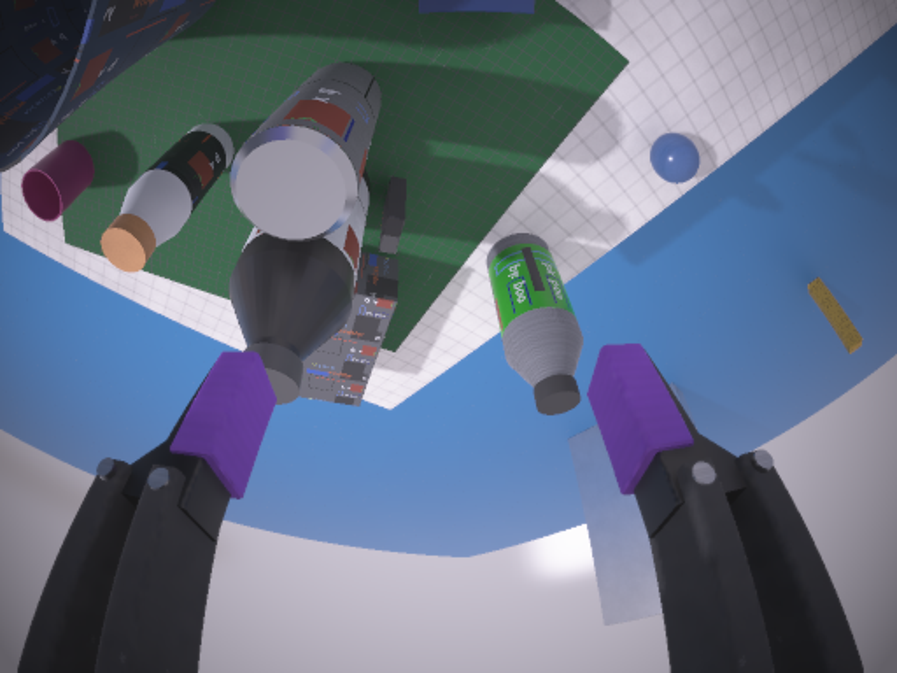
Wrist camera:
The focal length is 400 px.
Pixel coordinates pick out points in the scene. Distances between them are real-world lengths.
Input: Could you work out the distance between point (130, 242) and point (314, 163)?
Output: 4.5 in
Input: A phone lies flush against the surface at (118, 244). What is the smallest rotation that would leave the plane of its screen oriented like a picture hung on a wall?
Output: 90 degrees
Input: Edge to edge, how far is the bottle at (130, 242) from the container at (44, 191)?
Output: 3.9 in
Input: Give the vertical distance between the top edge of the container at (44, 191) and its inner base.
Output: 1.7 in
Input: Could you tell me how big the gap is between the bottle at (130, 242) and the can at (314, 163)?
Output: 2.4 in
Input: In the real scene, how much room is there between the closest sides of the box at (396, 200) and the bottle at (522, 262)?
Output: 3.4 in
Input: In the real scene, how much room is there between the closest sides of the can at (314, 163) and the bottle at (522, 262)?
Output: 5.7 in
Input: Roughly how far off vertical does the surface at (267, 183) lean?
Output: 90 degrees
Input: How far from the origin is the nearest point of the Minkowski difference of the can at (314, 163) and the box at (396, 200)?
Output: 1.7 in
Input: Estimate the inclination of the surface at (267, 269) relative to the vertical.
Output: 31 degrees
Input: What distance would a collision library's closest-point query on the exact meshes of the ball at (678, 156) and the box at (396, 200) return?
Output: 7.2 in
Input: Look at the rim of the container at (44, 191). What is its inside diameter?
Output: 1.9 in
